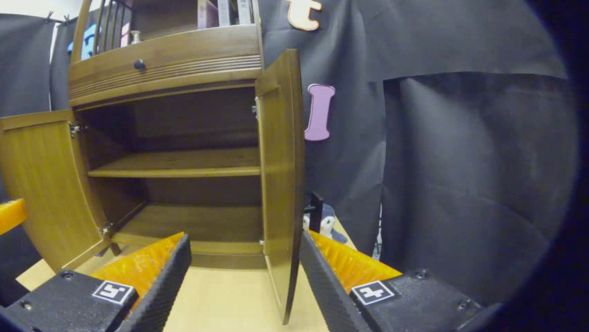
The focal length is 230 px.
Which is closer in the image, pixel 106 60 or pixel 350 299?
pixel 350 299

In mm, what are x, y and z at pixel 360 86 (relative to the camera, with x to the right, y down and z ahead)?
(363, -456, 1100)

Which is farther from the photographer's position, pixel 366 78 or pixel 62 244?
pixel 366 78

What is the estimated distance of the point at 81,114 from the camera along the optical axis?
1.389 ft

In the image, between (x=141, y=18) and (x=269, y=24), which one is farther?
(x=269, y=24)

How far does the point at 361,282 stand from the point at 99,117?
31.37 inches

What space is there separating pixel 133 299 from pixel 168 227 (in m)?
0.739

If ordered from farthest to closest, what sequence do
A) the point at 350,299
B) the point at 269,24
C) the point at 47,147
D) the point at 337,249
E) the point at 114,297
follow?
the point at 269,24 > the point at 47,147 > the point at 337,249 > the point at 350,299 > the point at 114,297

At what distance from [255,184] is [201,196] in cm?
22.8

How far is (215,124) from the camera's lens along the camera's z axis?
76.4 cm

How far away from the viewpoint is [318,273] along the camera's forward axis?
0.376ft

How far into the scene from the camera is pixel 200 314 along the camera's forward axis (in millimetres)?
407

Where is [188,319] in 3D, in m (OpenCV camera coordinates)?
(-0.219, 0.422, 0.382)

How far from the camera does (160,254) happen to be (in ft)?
0.331

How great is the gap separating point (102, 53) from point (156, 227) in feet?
2.155

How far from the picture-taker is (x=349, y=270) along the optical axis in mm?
103

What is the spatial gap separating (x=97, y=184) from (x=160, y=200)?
33.9 centimetres

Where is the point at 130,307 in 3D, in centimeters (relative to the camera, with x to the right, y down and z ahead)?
(-5.5, 6.1, 5.2)

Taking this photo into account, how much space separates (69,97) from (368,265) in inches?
28.83

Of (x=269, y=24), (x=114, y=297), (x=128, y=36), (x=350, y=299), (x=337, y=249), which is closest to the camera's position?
(x=114, y=297)

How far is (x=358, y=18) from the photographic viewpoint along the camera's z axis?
3.337 ft

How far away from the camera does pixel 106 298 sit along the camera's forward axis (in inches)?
1.85

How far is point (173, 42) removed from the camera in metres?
0.391
